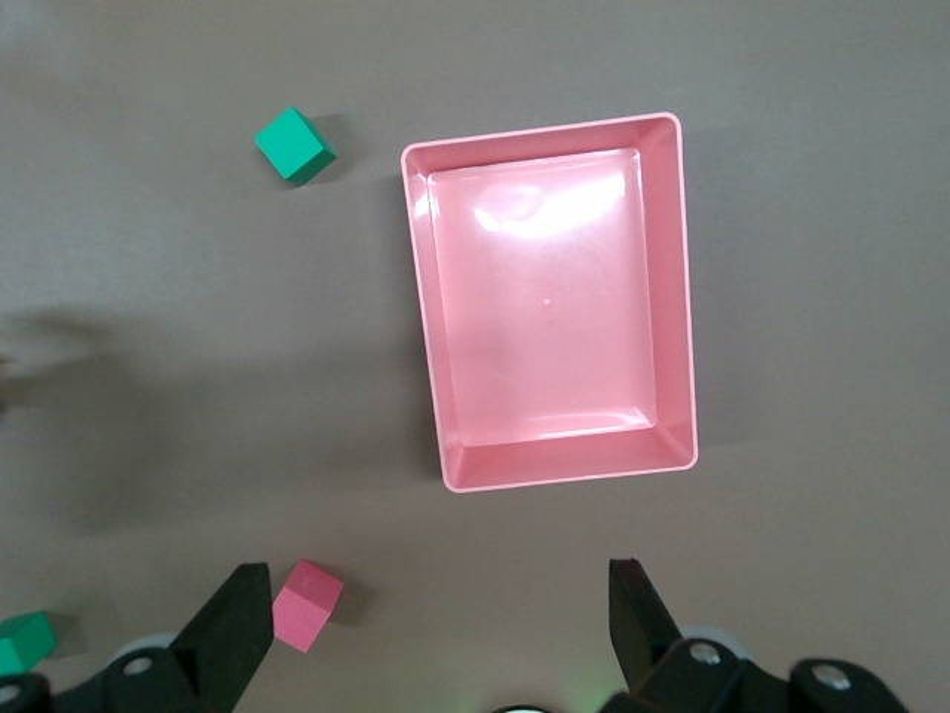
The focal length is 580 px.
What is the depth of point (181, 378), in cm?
64.1
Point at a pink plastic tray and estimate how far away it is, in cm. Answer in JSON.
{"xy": [549, 230], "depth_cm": 59.9}
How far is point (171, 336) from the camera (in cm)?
63.1
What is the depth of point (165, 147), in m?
0.593
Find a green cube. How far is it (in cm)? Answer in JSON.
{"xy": [291, 141], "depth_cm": 54.3}
